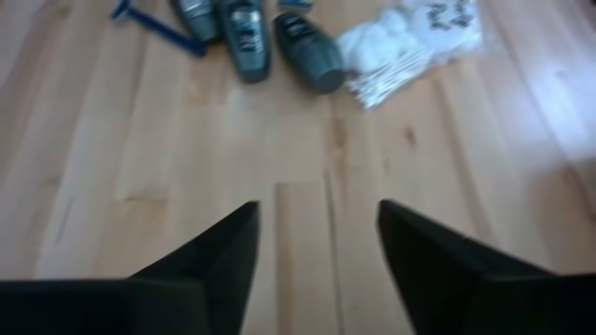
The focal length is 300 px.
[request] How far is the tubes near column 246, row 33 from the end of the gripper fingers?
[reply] approx. 23.7 centimetres
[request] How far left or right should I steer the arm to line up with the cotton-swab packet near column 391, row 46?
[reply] 8.3 centimetres to the right
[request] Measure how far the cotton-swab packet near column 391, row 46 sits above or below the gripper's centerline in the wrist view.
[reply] 6.2 centimetres up
